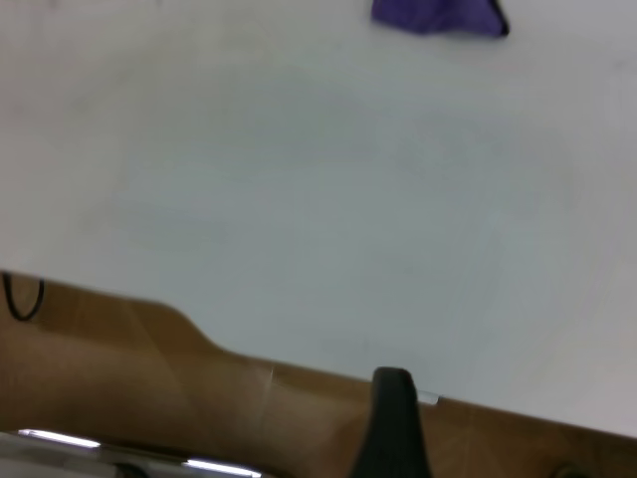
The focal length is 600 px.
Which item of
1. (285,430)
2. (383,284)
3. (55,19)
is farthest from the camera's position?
(285,430)

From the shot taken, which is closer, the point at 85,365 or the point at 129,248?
the point at 129,248

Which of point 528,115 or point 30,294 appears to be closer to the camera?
point 528,115

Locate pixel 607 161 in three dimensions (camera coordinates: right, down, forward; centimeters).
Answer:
(22.3, -6.3, 46.4)

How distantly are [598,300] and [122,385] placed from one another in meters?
0.457

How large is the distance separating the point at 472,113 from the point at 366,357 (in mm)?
206

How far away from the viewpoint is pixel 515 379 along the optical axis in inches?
16.83

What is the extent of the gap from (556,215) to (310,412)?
0.315 metres

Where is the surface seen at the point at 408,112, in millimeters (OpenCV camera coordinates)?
(74, -103, 473)

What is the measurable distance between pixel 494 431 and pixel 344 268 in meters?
0.298

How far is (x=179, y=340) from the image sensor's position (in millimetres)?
641

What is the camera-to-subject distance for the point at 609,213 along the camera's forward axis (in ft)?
1.491

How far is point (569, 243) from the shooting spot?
44.9cm

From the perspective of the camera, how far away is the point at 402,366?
42.9 cm

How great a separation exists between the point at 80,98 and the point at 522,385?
39.4 centimetres

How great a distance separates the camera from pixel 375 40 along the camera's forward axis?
1.599 ft

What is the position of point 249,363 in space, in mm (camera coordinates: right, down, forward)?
(-67, 125, 633)

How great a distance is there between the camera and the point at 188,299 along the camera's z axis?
17.34 inches

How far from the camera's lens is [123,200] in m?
0.457

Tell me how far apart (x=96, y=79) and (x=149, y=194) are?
0.348 ft

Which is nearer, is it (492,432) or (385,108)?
(385,108)

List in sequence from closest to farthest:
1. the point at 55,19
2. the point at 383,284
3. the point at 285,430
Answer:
the point at 383,284 < the point at 55,19 < the point at 285,430

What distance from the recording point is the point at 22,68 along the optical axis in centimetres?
48.2
